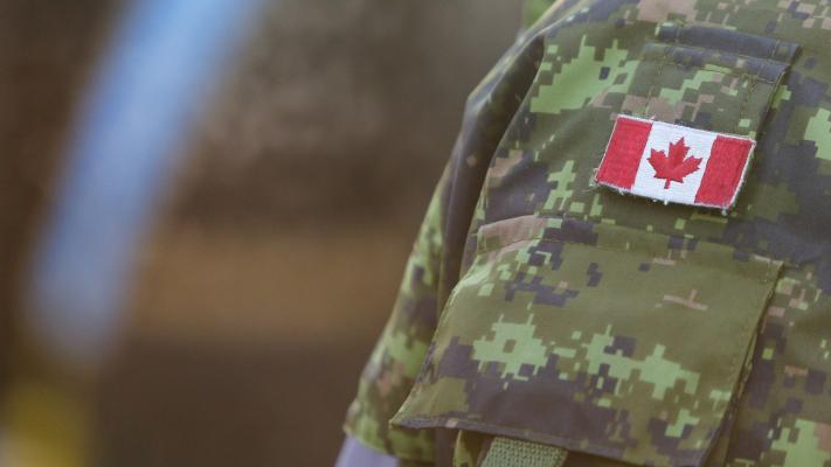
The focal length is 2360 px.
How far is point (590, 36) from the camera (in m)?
0.985
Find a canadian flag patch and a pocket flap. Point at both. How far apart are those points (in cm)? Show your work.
Canadian flag patch: pixel (673, 161), depth ≈ 94.5 cm
Pocket flap: pixel (593, 340), depth ≈ 93.3 cm
Offset in the image plane ≈ 7.7 cm
Depth offset = 94.5 − 93.3 = 1.2 cm
Distance = √(offset in the image plane² + depth offset²) = √(7.7² + 1.2²) = 7.8 cm
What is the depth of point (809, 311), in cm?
92.3
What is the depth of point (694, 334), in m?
0.925
